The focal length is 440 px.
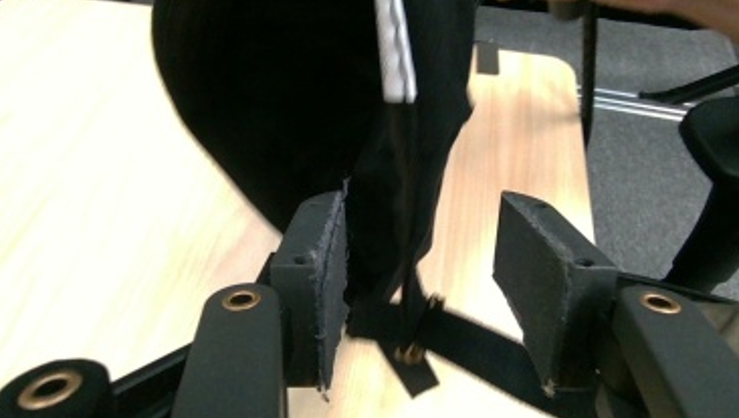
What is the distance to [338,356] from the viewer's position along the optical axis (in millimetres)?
270

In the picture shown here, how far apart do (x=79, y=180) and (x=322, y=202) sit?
321mm

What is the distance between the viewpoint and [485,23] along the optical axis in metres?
1.567

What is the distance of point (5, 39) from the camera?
429 mm

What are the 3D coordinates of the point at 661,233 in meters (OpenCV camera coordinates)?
(0.759, 0.063, 1.110)

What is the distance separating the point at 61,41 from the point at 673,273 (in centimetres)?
73.6

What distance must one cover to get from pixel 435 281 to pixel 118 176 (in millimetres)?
253

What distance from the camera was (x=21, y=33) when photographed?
0.434 m

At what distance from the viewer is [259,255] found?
0.306 metres

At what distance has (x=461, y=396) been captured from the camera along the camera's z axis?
25.7cm

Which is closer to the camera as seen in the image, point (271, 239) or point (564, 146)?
point (271, 239)

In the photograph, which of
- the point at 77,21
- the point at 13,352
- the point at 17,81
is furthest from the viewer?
the point at 77,21

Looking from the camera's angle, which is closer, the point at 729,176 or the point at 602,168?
the point at 729,176

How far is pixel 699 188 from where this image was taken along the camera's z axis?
1188 mm

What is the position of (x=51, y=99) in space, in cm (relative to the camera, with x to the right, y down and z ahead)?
(-27.6, -9.5, 38.5)

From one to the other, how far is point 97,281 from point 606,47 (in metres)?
1.721

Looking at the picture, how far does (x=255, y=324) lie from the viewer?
0.209ft
